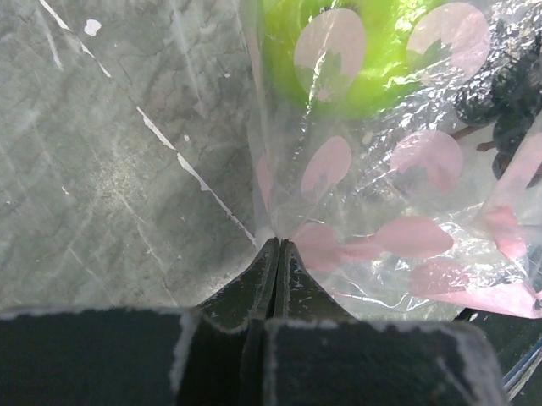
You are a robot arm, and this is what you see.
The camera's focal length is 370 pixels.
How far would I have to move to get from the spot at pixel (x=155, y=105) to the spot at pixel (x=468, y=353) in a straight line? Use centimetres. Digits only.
17

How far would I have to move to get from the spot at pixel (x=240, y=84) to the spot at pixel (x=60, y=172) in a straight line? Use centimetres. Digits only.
9

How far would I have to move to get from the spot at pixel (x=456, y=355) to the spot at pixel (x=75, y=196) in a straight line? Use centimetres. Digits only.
18

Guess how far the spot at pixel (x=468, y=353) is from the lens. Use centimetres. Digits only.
3

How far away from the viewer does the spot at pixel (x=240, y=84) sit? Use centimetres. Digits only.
18

